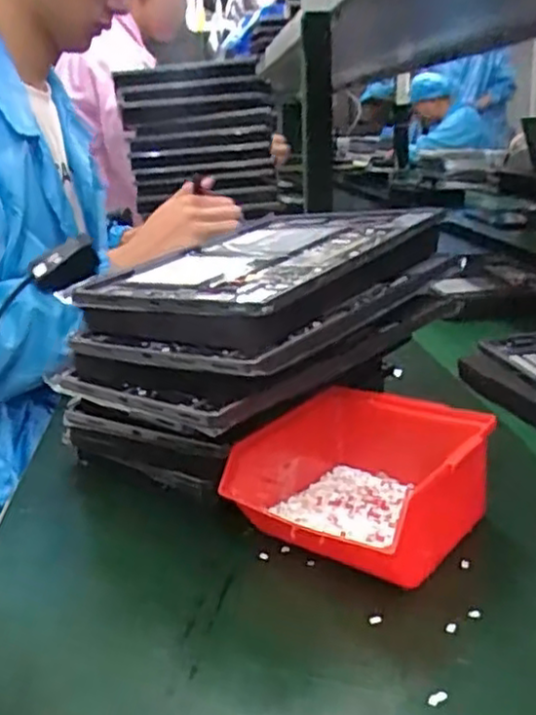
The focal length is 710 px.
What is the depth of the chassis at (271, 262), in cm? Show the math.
Edges: (56, 297), (440, 211)
Real size: about 29.8 cm
Size in pixels = sqrt((440 - 56)^2 + (297 - 211)^2) = 394 px
Distance from the camera = focal length * real size / size in pixels = 710 * 29.8 / 394 = 53.7 cm
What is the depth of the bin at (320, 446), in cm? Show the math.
Edges: (227, 458), (485, 510)
Real size: about 16.6 cm
Size in pixels = sqrt((485 - 227)^2 + (510 - 458)^2) = 263 px
Distance from the camera = focal length * real size / size in pixels = 710 * 16.6 / 263 = 44.8 cm
